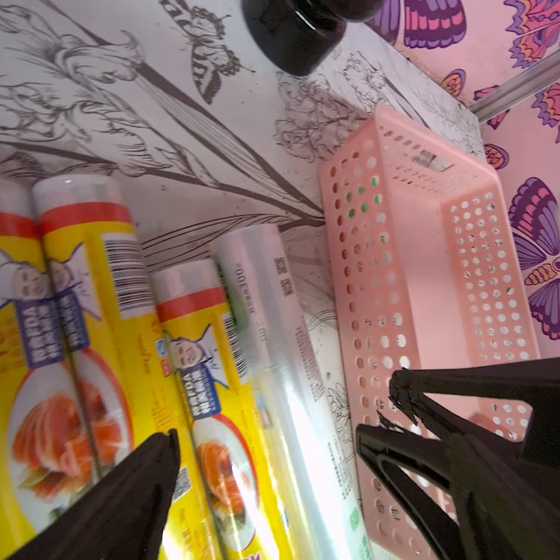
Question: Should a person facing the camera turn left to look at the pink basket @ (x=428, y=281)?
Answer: yes

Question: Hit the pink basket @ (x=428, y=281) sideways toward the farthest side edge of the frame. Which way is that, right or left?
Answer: left

